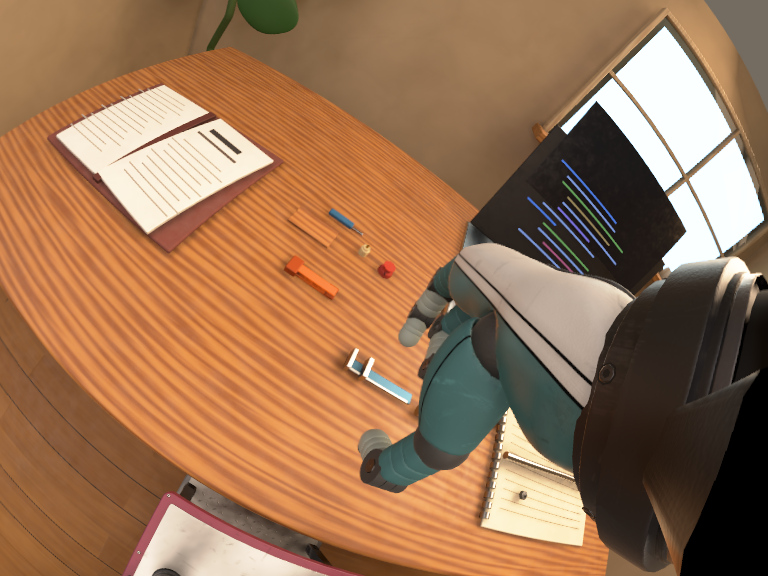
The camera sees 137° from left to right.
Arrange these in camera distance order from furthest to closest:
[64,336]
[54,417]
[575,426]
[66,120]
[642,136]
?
[642,136]
[54,417]
[66,120]
[64,336]
[575,426]

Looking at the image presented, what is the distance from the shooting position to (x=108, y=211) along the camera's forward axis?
0.528 metres

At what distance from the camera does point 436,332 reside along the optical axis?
6.80 inches

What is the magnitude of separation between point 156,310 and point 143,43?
93.98 inches

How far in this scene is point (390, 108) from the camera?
187.0 centimetres

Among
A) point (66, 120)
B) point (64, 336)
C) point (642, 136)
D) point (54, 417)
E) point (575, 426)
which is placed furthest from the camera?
point (642, 136)

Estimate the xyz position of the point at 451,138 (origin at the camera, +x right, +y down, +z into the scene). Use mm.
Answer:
(437, -967, 1887)

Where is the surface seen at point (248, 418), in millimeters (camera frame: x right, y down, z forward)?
(-246, 237, 512)

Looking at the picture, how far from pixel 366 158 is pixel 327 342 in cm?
77.6

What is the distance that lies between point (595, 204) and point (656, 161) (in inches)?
39.30

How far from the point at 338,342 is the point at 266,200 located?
0.425m

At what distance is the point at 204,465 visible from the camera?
42.5cm

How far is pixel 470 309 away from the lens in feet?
0.367

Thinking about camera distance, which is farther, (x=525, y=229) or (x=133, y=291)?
(x=525, y=229)

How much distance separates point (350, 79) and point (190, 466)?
2177 mm

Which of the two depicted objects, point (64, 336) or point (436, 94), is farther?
point (436, 94)

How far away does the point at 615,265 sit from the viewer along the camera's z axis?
120.9 centimetres

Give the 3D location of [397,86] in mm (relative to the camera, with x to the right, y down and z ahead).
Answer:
(86, -1276, 1752)

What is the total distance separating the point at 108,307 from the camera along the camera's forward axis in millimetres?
453

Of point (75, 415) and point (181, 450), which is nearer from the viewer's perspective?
point (181, 450)

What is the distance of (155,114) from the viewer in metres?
0.698

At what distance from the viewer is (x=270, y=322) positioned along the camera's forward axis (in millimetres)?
635

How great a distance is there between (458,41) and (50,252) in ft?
6.729
